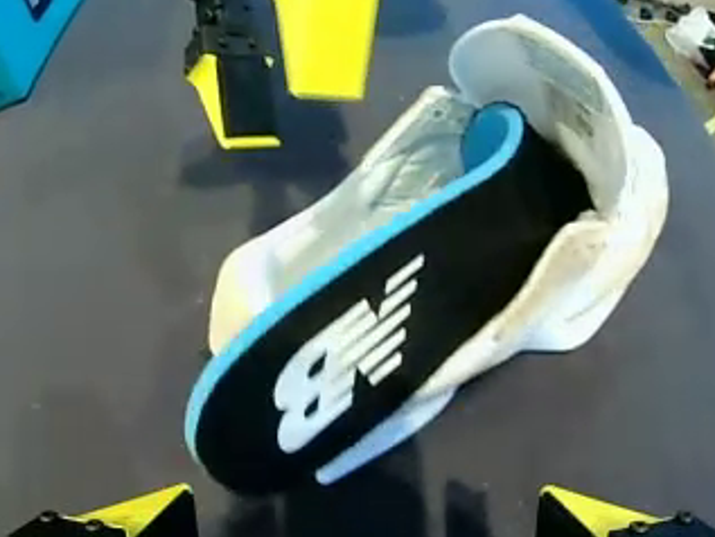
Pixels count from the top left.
real distance point (418, 77) to point (375, 181) - 22 centimetres
point (418, 77) camera distance - 36 centimetres
more distant of point (418, 66) / point (371, 181) - Point (418, 66)
